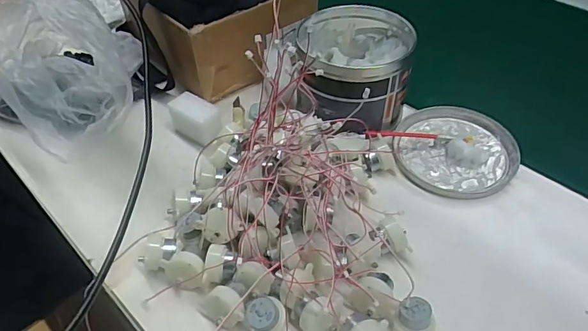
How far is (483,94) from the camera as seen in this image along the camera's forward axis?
27.12 inches

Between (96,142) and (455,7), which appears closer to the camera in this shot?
(96,142)

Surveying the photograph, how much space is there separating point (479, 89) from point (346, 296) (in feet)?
1.544

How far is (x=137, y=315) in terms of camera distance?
0.367 m

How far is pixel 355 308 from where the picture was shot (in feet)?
1.200

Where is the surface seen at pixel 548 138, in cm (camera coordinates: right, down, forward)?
(33.1, -3.5, 57.4)

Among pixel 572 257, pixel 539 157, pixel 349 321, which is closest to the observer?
pixel 349 321

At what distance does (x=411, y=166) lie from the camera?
476mm

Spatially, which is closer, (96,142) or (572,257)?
(572,257)

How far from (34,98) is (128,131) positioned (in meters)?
0.102

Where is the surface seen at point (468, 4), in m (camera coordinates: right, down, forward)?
(0.298, -0.276, 0.757)

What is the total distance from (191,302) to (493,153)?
1.137ft

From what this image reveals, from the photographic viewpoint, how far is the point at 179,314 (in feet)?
1.209

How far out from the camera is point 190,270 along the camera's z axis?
368 mm

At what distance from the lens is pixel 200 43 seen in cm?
48.7

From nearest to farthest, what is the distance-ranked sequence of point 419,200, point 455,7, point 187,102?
point 419,200, point 187,102, point 455,7

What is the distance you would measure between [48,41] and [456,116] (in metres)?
0.531

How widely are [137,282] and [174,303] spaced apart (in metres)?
0.042

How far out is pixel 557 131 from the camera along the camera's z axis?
55.7 centimetres

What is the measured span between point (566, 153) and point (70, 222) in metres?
0.570

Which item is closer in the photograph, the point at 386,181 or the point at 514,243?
the point at 514,243

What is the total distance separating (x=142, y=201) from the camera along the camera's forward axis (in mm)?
455

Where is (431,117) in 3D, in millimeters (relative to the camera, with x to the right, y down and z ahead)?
(163, -57, 522)
